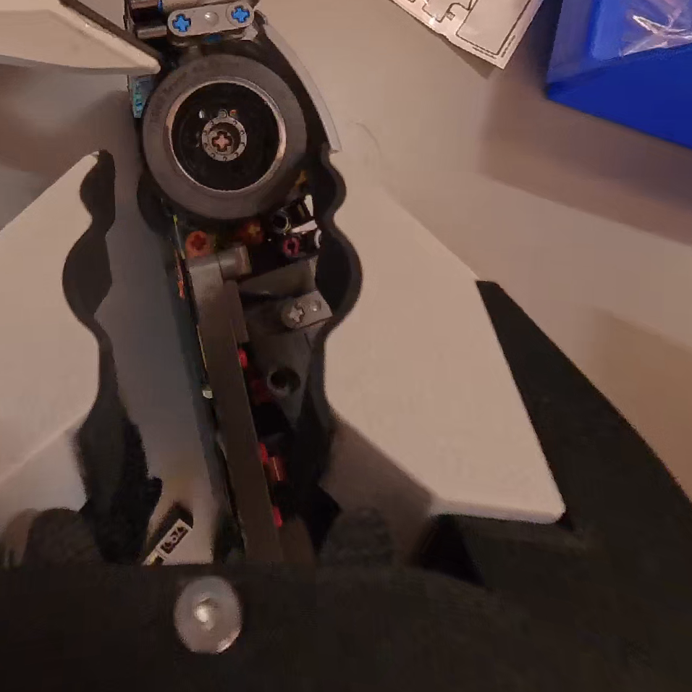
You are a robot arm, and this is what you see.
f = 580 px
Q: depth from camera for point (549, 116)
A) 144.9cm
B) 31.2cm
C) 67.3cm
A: B
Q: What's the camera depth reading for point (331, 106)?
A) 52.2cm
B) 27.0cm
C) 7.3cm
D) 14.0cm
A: B
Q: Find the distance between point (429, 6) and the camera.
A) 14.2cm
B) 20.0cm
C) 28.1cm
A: C
